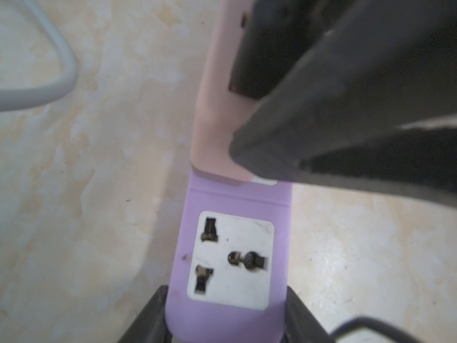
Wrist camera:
The estimated depth of the lilac power strip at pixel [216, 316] from the camera is 2.7 inches.
